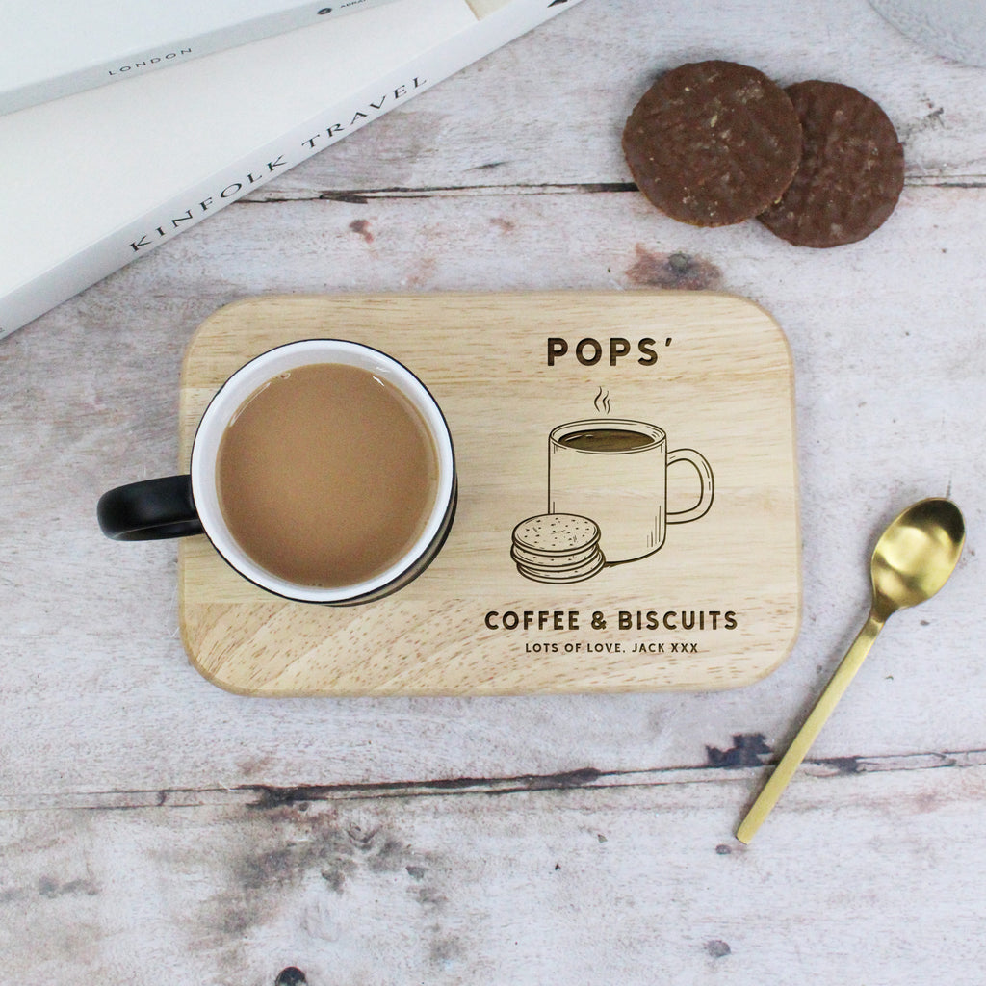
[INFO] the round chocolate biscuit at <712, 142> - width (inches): 2.4
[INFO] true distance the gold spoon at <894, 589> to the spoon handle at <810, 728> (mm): 56
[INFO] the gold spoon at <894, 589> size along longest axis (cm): 13.9
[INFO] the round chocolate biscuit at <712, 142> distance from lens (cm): 44.1
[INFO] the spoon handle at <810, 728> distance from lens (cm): 44.9
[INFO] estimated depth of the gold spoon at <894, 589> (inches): 17.7
